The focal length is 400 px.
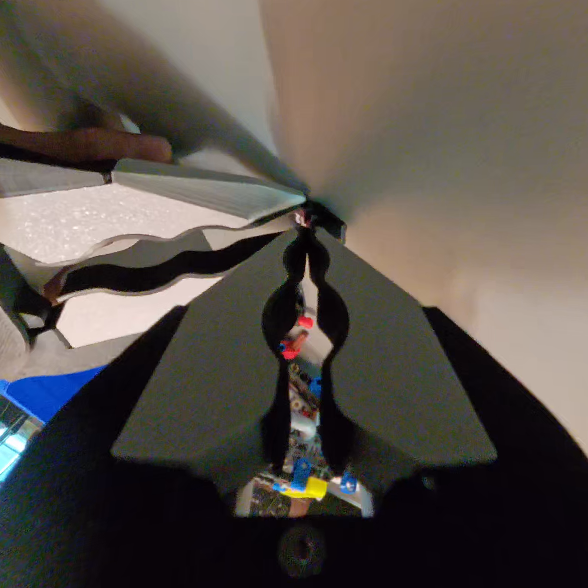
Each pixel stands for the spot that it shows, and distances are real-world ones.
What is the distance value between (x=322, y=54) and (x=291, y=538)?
0.113m

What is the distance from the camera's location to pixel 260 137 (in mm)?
142

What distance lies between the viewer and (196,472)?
65mm

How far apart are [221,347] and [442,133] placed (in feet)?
0.267

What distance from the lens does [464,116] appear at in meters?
0.101

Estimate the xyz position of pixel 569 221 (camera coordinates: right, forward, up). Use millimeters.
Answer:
(75, 106, 20)

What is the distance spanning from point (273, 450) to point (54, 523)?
36 mm

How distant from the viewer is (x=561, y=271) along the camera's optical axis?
118 mm

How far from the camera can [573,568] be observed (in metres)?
0.053

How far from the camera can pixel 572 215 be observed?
0.105 m

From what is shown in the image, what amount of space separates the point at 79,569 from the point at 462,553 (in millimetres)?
47

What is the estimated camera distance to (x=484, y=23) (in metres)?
0.085

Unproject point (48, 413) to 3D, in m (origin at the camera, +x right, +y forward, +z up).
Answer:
(-0.280, 0.481, -0.135)

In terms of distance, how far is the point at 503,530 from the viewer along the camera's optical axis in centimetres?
5.7

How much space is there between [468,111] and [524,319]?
3.01 inches

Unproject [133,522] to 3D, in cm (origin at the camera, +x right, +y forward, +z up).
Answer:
(-2.2, 5.8, -3.1)

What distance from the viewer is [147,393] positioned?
0.077 metres
